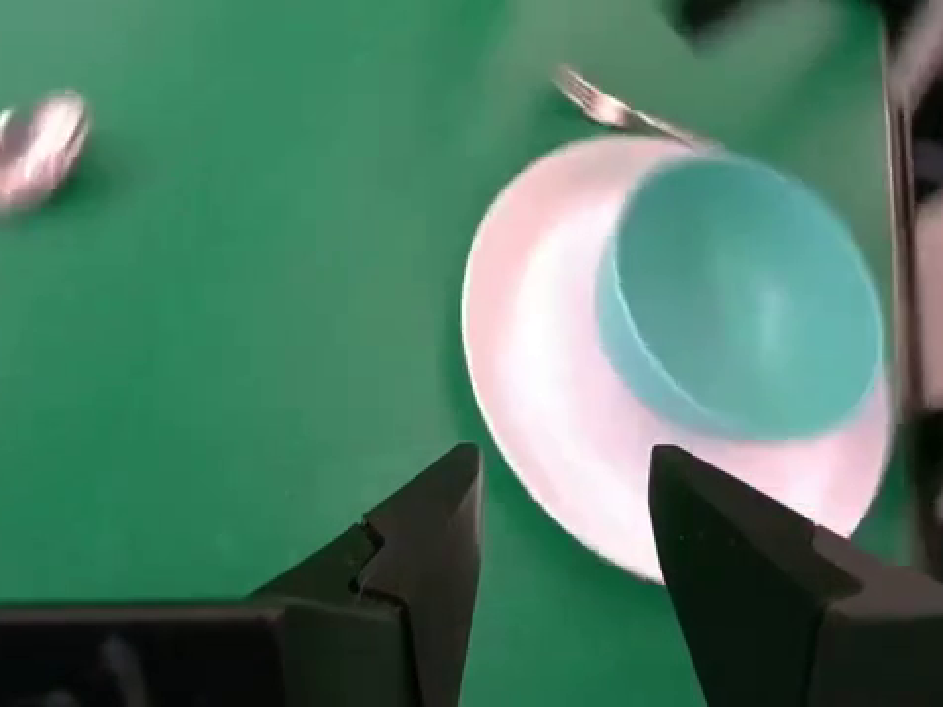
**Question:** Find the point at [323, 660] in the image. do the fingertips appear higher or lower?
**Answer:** In the image, the fingertips appear higher than the point at [323, 660].

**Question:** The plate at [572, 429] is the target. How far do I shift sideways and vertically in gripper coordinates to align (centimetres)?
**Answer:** The sideways and vertical offset from the gripper's axis to the plate at [572, 429] is 2.2 cm to the right and 9.5 cm down.

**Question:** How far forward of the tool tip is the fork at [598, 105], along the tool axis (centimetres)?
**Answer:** Around 37.8 cm forward.

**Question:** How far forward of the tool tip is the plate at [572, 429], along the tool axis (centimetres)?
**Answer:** Around 21.0 cm forward.

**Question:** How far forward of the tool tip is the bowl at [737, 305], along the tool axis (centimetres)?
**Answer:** Around 27.6 cm forward.

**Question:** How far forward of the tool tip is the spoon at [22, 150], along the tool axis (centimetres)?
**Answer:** Around 22.6 cm forward.

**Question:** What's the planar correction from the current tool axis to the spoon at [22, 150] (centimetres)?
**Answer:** It's 24.9 cm to the left and 4.7 cm up in the gripper's frame.

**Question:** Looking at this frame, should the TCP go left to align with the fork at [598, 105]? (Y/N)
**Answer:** N

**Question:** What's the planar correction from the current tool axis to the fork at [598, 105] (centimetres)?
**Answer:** To line the gripper up with the fork at [598, 105] in its own frame, it should move 4.9 cm to the right and 7.1 cm up.

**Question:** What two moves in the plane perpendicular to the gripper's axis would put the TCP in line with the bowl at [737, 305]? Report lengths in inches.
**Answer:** The in-plane displacement from the gripper axis to the bowl at [737, 305] amounts to 5.0 in to the right and 1.8 in down.

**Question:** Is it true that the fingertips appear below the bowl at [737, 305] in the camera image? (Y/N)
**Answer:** Y.

